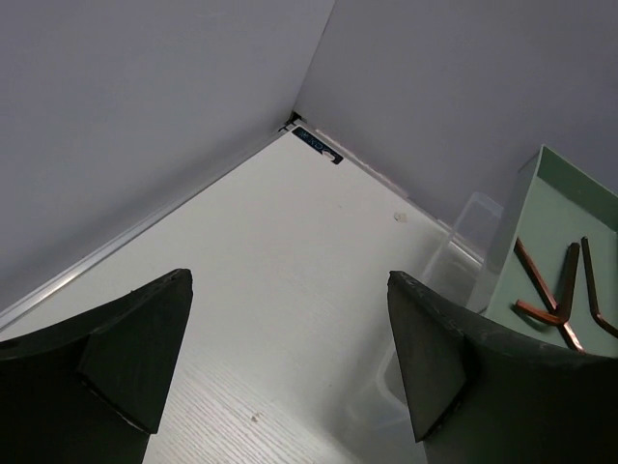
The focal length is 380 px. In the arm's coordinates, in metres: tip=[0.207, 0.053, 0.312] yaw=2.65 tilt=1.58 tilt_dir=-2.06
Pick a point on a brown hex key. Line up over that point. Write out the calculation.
Brown hex key: at (558, 314)
Where the gripper would land: (177, 440)
Offset right in the image ≈ 0.313 m
Offset up in the image ≈ 0.094 m
Image right, in the arm's axes = (cos(yaw), sin(yaw)) = (cos(2.65), sin(2.65)) = (-0.882, 0.472)
Image up, in the arm's axes = (-sin(yaw), cos(yaw)) = (-0.472, -0.882)
Move = offset right × image right + offset up × image up = 0.313 × (-0.882, 0.472) + 0.094 × (-0.472, -0.882) = (-0.320, 0.065) m
Goal = tip + move = (0.207, 0.053) + (-0.320, 0.065) = (-0.113, 0.118) m
Distance to move = √((-0.320)² + 0.065²) = 0.327 m
Lined up already (within 0.02 m)? 0.327 ≥ 0.02, so no
